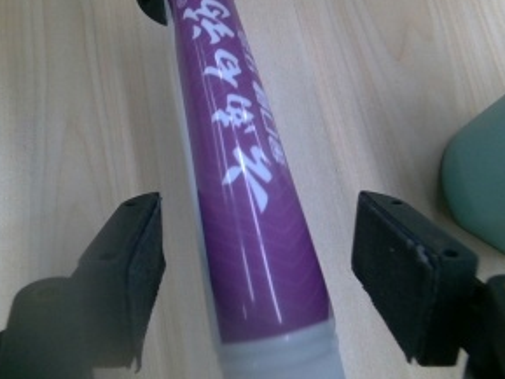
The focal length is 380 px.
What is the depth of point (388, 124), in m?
0.19
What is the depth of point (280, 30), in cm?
19.4
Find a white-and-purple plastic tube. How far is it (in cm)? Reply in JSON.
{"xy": [280, 360], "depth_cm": 8.2}
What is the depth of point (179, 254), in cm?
16.4
